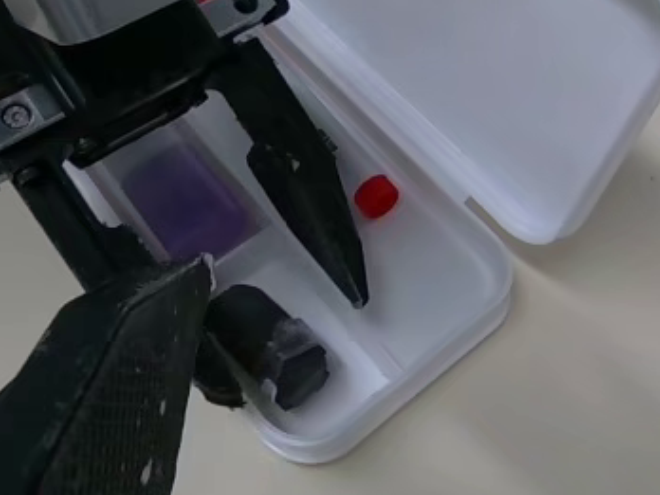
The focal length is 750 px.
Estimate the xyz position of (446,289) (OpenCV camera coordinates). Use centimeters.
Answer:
(3.7, 1.3, 23.1)

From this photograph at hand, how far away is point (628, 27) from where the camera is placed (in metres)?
0.178

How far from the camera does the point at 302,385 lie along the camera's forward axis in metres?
0.211

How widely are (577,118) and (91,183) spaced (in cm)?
15.8

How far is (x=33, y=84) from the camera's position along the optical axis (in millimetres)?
174

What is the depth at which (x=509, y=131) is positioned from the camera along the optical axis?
0.223m

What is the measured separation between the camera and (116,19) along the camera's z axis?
0.135 meters

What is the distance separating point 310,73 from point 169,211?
0.240 feet

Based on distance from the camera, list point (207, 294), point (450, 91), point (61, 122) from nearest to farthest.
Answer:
point (207, 294) → point (61, 122) → point (450, 91)

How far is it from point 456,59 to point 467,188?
41mm

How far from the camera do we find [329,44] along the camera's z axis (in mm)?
269

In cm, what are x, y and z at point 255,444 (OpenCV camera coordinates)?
(-2.0, 5.5, 21.5)

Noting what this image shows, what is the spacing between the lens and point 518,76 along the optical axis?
211 mm

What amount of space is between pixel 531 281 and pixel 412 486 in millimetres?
72

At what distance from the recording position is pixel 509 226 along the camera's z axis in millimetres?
227

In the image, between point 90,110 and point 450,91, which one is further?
point 450,91

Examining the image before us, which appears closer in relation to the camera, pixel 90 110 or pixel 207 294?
pixel 207 294
